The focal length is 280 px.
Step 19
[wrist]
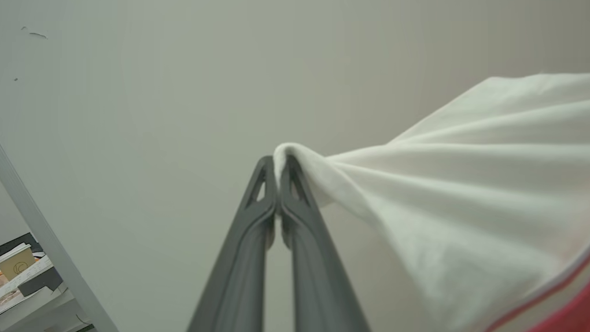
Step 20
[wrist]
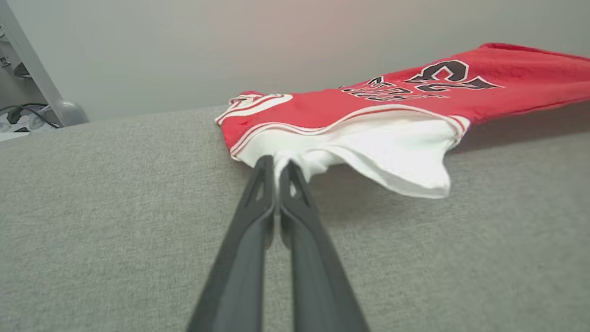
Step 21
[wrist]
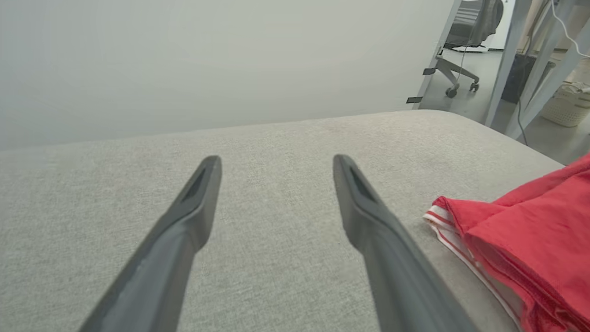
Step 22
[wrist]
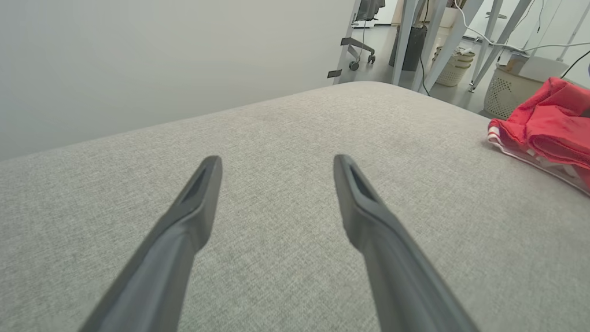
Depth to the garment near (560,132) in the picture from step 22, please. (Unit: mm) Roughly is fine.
The garment near (560,132) in the picture from step 22 is at a depth of 328 millimeters.
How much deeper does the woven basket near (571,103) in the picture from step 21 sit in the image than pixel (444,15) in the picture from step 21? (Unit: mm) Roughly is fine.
The woven basket near (571,103) in the picture from step 21 is more remote from the camera than pixel (444,15) in the picture from step 21 by 904 millimeters.
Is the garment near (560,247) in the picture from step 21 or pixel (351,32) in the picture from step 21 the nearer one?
In the comparison between the garment near (560,247) in the picture from step 21 and pixel (351,32) in the picture from step 21, the closer to the camera is the garment near (560,247) in the picture from step 21.
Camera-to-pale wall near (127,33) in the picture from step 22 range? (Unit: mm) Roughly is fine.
Along the camera's viewing axis, the pale wall near (127,33) in the picture from step 22 is 393 millimeters out.
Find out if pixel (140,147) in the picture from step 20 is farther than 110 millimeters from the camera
yes
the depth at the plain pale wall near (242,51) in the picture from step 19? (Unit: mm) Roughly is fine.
The depth of the plain pale wall near (242,51) in the picture from step 19 is 326 millimeters.
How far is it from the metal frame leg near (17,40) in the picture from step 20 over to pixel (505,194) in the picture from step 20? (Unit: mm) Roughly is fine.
A straight line from the metal frame leg near (17,40) in the picture from step 20 to pixel (505,194) in the picture from step 20 would be 626 millimeters long.
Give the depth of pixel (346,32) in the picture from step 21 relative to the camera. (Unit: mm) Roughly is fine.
The range from the camera to pixel (346,32) in the picture from step 21 is 672 millimeters.
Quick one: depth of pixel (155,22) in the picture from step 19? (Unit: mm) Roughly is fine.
Judging by eye, pixel (155,22) in the picture from step 19 is 306 millimeters from the camera.
